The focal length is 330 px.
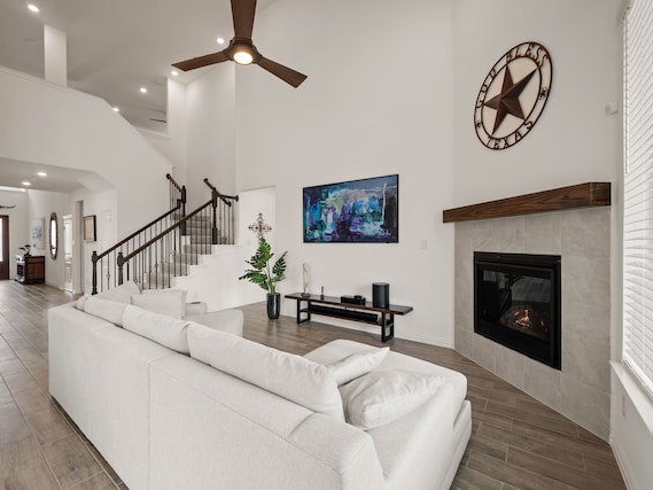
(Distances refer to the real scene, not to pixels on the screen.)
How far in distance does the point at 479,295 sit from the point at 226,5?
636cm

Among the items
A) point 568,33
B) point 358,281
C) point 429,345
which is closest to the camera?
point 568,33

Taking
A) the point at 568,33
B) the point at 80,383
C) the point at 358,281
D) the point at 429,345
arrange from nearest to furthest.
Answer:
the point at 80,383, the point at 568,33, the point at 429,345, the point at 358,281

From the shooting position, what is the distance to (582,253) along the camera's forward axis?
2.44 meters

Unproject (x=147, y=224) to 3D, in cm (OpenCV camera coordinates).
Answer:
(-370, -43, 677)

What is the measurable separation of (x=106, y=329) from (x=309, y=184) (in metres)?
3.78

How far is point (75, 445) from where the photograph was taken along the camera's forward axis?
2055mm

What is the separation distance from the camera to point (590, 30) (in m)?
2.45

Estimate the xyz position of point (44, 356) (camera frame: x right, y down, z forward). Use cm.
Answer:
(-312, 123, 358)

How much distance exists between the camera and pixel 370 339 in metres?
4.42

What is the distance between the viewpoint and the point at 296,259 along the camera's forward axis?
558cm

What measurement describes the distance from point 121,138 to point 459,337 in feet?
21.8

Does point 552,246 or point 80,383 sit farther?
point 552,246

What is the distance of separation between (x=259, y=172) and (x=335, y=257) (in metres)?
2.20

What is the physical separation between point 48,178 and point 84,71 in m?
3.40

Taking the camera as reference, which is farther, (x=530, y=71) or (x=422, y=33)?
(x=422, y=33)

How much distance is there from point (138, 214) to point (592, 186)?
7.05 m

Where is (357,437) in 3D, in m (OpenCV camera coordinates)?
(0.09, 0.54, 0.95)

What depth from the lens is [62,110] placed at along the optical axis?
530 cm

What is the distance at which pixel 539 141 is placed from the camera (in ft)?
9.28

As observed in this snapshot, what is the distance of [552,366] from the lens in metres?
2.64

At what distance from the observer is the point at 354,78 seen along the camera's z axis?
480 cm

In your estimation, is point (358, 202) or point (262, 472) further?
point (358, 202)
